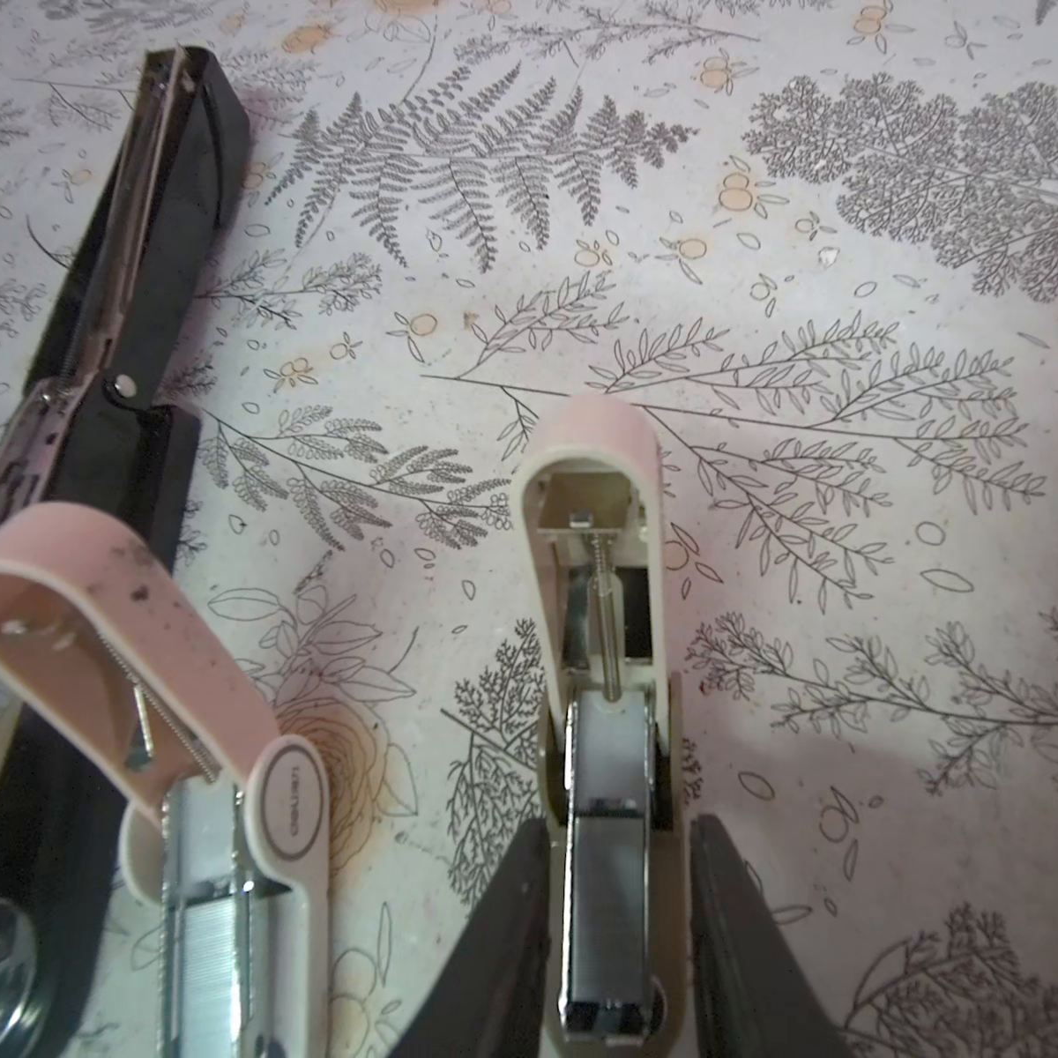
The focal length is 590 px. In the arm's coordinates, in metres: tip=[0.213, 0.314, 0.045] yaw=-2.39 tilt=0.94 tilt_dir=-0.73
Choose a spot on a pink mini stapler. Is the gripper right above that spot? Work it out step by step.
Pink mini stapler: pixel (602, 696)
Where the gripper would land: (622, 850)
Error right in the image ~ -0.003 m
Error up in the image ~ 0.025 m
Image right, in the arm's axes = (cos(yaw), sin(yaw)) = (cos(-2.39), sin(-2.39)) = (-0.731, -0.683)
Image up, in the arm's axes = (-sin(yaw), cos(yaw)) = (0.683, -0.731)
Move = error right * image right + error up * image up = -0.003 * (-0.731, -0.683) + 0.025 * (0.683, -0.731) = (0.019, -0.016) m
Target = tip + move = (0.213, 0.314) + (0.019, -0.016) = (0.232, 0.298) m
Length of the move = sqrt(0.019**2 + (-0.016)**2) = 0.025 m
Lined up (within 0.02 m)? 0.025 >= 0.02, so no
